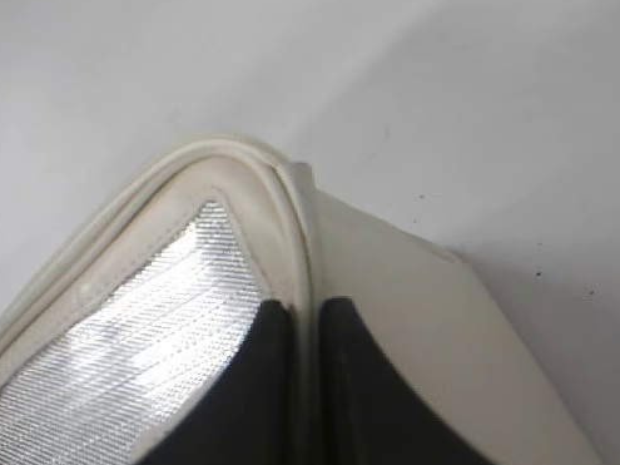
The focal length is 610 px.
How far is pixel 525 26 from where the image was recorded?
23.9cm

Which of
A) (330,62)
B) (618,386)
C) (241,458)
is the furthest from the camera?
(330,62)

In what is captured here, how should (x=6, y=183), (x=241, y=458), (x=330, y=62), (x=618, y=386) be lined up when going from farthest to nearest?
1. (x=6, y=183)
2. (x=330, y=62)
3. (x=618, y=386)
4. (x=241, y=458)

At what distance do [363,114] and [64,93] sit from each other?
0.250 meters

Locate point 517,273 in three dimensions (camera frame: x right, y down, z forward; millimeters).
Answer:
(74, 15, 218)

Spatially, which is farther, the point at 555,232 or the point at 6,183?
the point at 6,183

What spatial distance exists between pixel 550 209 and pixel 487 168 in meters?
0.029

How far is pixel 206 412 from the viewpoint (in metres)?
0.080

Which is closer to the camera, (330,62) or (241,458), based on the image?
(241,458)

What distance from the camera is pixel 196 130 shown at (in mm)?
337

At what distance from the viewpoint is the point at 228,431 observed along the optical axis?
0.076 m

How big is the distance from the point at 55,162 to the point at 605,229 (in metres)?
0.341

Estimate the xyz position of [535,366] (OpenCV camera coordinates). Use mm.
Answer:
(74, 44, 203)

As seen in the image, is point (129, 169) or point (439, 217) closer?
point (439, 217)

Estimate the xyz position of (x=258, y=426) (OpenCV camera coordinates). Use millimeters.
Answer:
(-6, 24, 77)

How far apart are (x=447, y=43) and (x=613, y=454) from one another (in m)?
0.166

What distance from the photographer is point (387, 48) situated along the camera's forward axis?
27.4 cm

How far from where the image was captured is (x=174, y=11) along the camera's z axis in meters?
0.375

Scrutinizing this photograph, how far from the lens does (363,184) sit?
0.869 feet

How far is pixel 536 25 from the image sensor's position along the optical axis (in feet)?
0.775

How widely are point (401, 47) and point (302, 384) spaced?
0.673ft

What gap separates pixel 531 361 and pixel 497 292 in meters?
0.027

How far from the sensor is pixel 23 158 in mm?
437
